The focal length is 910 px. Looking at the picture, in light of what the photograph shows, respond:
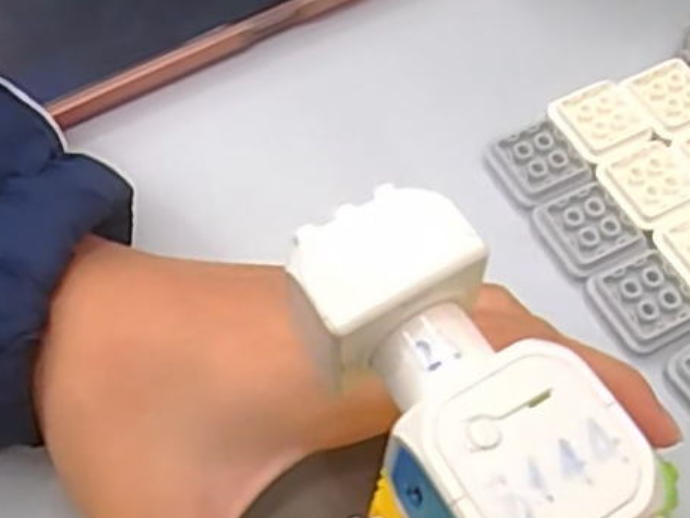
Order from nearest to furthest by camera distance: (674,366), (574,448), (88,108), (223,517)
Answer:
(574,448) → (223,517) → (674,366) → (88,108)

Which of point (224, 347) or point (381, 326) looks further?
point (224, 347)

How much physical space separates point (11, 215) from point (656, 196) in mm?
194

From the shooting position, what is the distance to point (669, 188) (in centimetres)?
29.3

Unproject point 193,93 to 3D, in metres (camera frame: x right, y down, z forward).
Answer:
(-0.053, -0.058, 0.314)

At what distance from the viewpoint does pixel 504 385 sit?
13.8 cm

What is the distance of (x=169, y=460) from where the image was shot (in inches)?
8.09

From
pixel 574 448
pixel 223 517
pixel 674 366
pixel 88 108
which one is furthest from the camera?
pixel 88 108

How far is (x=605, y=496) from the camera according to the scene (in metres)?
0.130

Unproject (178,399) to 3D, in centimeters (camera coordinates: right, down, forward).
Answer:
(-3.8, 3.2, 20.8)

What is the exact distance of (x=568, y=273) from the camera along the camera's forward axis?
282mm

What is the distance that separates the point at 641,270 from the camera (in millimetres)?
278

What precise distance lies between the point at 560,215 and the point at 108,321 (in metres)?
0.145

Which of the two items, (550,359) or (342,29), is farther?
(342,29)

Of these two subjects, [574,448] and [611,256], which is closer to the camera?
[574,448]

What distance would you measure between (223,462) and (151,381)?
0.96 inches

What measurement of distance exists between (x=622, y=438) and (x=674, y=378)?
0.144 metres

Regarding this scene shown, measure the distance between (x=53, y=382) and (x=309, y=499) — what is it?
7.9 cm

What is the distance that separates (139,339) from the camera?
0.702ft

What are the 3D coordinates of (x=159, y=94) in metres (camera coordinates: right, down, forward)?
(-0.064, -0.057, 0.311)

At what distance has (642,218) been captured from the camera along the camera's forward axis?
0.288 m

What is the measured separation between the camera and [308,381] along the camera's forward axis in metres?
0.202

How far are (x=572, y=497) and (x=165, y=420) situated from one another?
0.106 meters
